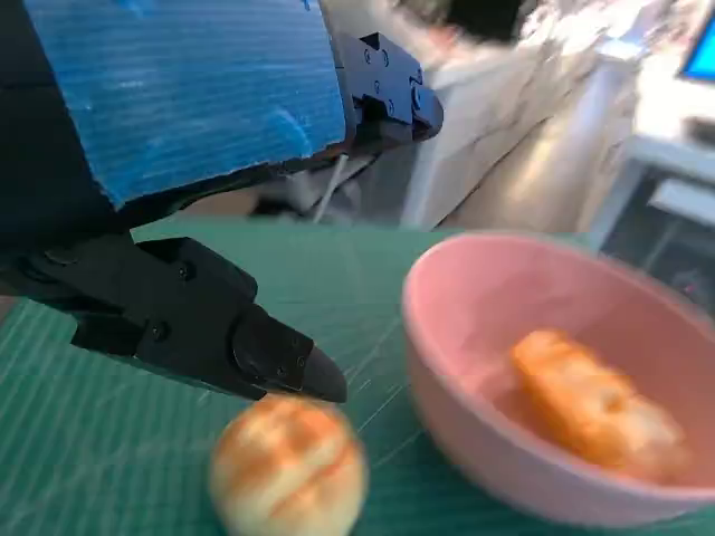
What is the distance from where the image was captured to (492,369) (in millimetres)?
312

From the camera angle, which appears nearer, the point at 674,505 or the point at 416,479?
the point at 674,505

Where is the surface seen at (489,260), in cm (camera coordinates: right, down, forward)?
(9.6, -0.7, 31.4)

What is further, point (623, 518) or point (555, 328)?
point (555, 328)

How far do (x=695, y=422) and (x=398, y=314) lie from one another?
0.220 meters

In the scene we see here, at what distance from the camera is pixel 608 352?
299 mm

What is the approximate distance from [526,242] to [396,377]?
5.42 inches

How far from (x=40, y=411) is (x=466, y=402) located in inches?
9.50

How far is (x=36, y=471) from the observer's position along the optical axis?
22.5 cm

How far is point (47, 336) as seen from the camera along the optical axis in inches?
11.74

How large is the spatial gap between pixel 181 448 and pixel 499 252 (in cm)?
24.3

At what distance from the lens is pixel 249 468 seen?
198 mm

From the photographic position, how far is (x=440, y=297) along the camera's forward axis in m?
0.296

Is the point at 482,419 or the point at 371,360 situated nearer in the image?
the point at 482,419

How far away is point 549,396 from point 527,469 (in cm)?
7.5

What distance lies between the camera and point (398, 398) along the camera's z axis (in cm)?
31.3

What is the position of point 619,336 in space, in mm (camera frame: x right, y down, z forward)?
(179, 45, 296)

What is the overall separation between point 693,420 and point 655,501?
0.091m

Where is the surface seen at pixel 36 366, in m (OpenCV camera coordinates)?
(-0.204, 0.061, 0.277)

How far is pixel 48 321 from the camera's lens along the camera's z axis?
1.015 ft

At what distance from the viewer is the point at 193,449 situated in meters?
0.253
